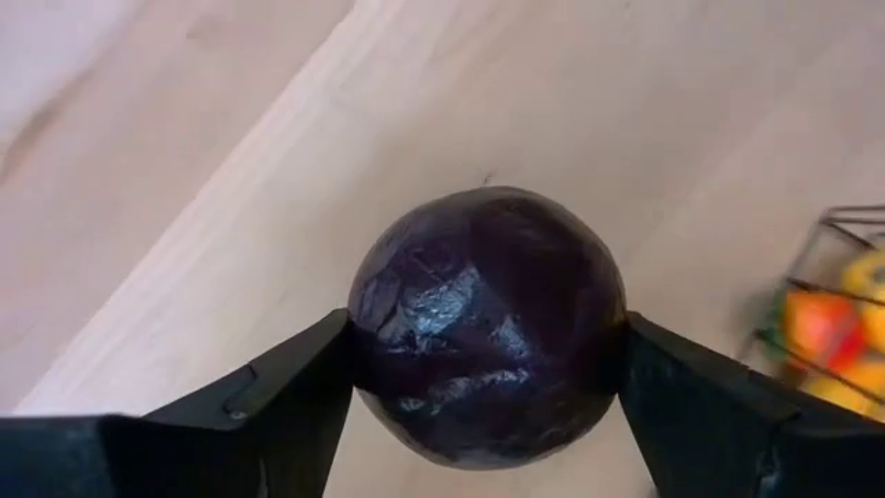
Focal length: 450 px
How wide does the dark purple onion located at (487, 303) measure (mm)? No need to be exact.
58 millimetres
